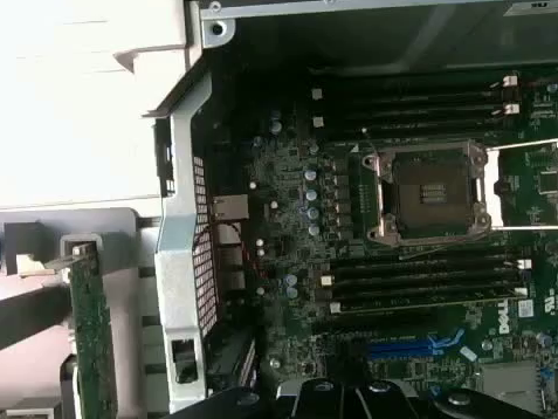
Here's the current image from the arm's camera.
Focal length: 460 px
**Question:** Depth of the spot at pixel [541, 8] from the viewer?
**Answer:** 23.3 centimetres

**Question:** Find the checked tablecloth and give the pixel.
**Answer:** I'd need a view that shows the checked tablecloth, and this one doesn't.

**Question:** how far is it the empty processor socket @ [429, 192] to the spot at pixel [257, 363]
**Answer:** 18.4 centimetres

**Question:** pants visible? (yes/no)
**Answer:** no

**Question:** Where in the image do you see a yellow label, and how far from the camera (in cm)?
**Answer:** I can't spot any yellow label.

